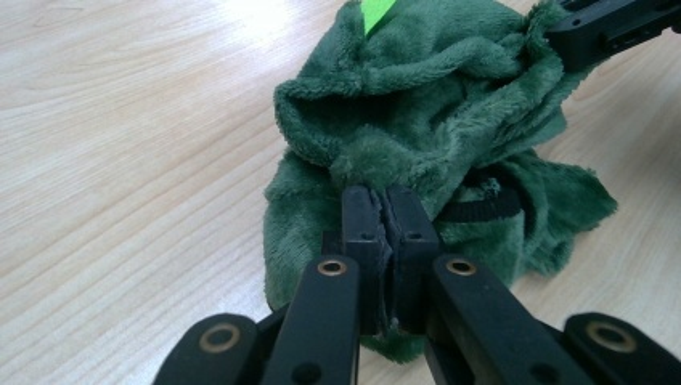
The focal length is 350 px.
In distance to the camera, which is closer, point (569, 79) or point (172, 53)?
point (569, 79)

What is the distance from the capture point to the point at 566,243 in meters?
0.164

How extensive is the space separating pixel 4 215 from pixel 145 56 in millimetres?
121

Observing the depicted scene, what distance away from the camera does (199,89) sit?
21.9 centimetres

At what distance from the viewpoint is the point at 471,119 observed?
0.129 m

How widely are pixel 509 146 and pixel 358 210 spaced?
0.100 meters

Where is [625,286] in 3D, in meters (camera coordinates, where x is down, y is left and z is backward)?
(0.050, -0.152, -0.184)

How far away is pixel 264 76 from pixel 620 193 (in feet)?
0.771

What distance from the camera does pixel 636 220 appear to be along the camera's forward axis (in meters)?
0.204

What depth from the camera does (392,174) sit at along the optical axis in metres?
0.107

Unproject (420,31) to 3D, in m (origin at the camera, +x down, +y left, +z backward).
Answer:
(-0.067, -0.033, -0.143)

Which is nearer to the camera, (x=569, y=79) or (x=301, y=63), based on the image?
(x=569, y=79)

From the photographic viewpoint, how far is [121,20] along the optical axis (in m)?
0.240

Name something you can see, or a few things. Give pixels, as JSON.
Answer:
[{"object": "black band", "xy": [482, 206]}]

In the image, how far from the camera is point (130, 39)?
0.762 ft

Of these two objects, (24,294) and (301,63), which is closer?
(24,294)

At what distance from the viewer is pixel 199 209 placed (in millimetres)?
182

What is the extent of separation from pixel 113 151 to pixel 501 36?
0.680 ft
